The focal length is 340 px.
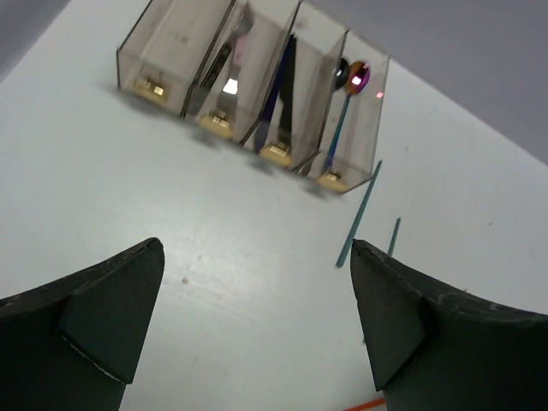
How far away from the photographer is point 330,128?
49.6 cm

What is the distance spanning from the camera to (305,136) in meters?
0.47

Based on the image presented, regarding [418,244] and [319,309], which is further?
[418,244]

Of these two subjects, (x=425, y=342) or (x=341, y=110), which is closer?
(x=425, y=342)

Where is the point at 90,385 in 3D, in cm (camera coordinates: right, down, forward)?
(-4.8, 4.8, 9.0)

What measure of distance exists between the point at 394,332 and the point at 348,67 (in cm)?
50.2

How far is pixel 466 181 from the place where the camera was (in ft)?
1.93

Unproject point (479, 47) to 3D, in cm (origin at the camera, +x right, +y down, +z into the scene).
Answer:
(34.4, -26.2, 54.0)

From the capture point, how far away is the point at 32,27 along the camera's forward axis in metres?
0.37

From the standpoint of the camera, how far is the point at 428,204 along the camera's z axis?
53.3 cm

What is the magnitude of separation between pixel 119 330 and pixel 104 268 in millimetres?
20

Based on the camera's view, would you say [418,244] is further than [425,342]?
Yes

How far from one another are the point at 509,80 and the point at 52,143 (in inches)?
27.54

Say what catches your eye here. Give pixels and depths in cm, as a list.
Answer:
- dark blue knife (277, 81): 47.3 cm

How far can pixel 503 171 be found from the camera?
64.3 cm

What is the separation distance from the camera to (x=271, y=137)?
0.39 meters

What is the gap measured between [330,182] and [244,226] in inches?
4.76

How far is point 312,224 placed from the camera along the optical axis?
43.7 centimetres
